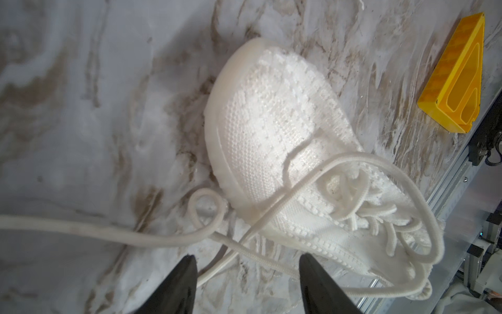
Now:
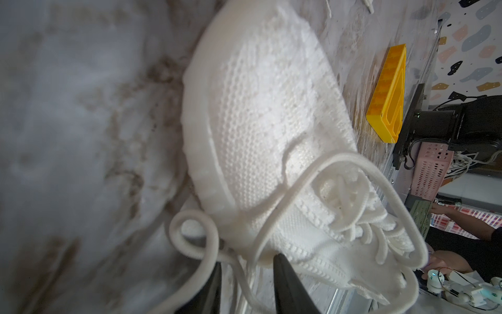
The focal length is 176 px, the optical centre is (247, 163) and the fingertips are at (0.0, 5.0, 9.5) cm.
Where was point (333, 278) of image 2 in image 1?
[346, 262]
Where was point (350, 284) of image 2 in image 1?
[370, 273]
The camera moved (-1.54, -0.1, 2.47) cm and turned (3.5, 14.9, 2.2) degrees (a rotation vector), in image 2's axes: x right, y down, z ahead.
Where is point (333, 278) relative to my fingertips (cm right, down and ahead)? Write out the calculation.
In image 1: (346, 262)
Lens distortion: small
With the camera's turn undone = (346, 262) rotated by (-3.5, -14.9, -2.2) degrees = (298, 262)
Parallax in x = 298 − 333 = -35 px
Pixels from centre = 298 − 247 = 51 px
Depth = (focal length × move right − pixels from centre × move ahead) ÷ parallax = (176 × (-1.54) − 51 × 2.47) ÷ (-35) = (-271.04 − 125.97) ÷ (-35) = -397.01 ÷ (-35) = 11.3 cm
Right of the camera ≈ 5.5 cm
Down from the camera ≈ 6.9 cm
From the fingertips = (right, down, depth) − fingertips = (5.5, 6.9, 11.3) − (0.0, 5.0, 9.5) = (5.5, 1.9, 1.8) cm
Would the fingertips close on that exact spot? no
